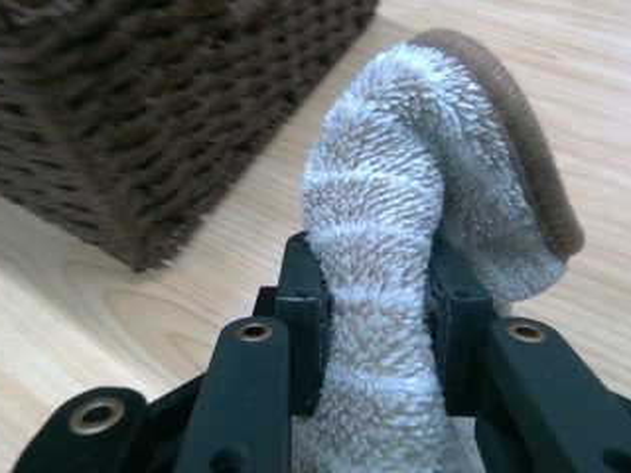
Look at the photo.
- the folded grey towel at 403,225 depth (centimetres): 8.5
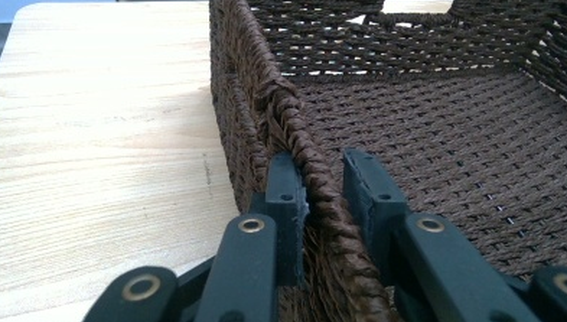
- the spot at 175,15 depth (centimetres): 37.7
